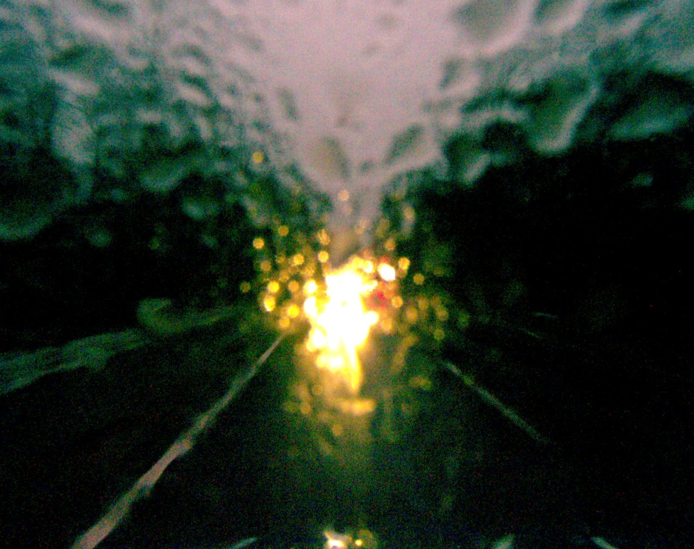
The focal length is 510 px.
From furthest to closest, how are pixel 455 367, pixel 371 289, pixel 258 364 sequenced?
pixel 371 289, pixel 258 364, pixel 455 367

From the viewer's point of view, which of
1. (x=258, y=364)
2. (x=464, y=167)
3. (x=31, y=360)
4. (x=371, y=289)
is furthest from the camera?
(x=464, y=167)

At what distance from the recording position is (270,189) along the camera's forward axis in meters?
59.0

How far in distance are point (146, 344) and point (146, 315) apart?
774cm

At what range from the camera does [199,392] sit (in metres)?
7.81

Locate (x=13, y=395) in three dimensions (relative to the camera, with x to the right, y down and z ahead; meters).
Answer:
(-5.52, 1.99, 8.25)

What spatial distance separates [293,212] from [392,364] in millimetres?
51404

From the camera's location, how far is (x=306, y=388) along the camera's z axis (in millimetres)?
7737

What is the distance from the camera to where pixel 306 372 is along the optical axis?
29.6 ft

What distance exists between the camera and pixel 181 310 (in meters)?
28.0

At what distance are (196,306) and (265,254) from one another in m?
29.0

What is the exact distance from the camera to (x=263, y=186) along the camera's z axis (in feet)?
184

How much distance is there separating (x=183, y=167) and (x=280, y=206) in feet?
89.2

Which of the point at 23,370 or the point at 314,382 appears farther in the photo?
the point at 23,370

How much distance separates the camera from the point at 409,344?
39.8 feet

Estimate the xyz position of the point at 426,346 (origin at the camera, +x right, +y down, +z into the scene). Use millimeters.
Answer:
(1804, 1657, 11595)

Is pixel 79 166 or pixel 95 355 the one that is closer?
pixel 95 355

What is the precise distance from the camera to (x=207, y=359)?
1145 centimetres

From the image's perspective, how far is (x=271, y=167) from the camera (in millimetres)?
57602

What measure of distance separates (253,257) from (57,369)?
4282 cm

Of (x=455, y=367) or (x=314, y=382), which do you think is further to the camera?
(x=455, y=367)

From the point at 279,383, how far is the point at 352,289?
30.1 meters

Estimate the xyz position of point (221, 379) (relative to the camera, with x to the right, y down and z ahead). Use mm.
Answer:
(-2216, 1848, 8878)
